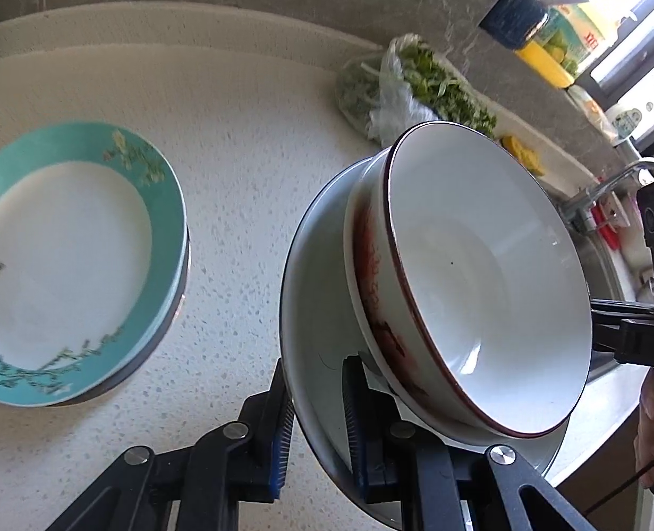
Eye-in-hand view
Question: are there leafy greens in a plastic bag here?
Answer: Yes, behind the bowls

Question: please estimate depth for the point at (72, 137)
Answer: Looks like 20.5 centimetres.

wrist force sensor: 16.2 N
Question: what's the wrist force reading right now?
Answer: 16.2 N

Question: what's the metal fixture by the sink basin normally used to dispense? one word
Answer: Water

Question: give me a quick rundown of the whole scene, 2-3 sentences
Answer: A speckled, light-coloured kitchen counter holds a teal-rimmed dish on the left and a stack of white bowls in the middle, with black gripper jaws reaching in from the bottom. Behind the stack is a clear plastic bag of leafy greens. A sink and tap are over on the right.

